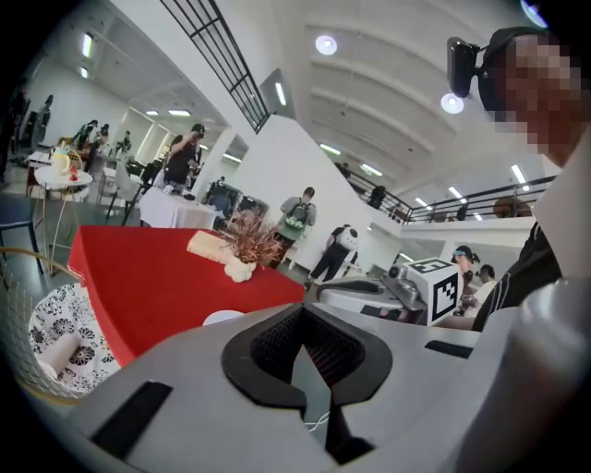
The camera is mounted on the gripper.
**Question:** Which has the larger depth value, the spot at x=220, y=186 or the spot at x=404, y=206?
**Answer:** spot at x=404, y=206

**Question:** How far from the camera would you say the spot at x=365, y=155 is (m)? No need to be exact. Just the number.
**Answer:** 4.9

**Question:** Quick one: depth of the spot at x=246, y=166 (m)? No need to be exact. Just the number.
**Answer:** 3.4

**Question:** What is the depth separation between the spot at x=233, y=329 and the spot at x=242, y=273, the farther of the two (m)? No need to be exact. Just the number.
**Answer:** 0.4

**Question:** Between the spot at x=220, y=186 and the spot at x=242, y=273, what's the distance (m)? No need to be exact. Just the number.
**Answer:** 3.0

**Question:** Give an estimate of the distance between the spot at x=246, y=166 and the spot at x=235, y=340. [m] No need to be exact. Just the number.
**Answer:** 4.1

